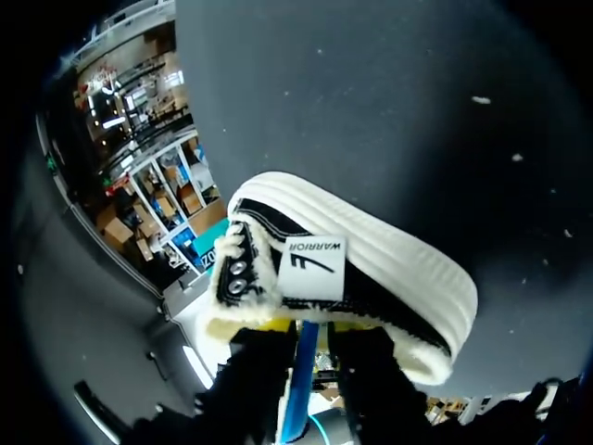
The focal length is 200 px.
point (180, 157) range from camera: 192.5 centimetres
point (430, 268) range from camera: 8.1 centimetres
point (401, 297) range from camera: 8.2 centimetres
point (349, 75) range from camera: 6.5 centimetres
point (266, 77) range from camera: 10.2 centimetres
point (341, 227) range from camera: 11.4 centimetres
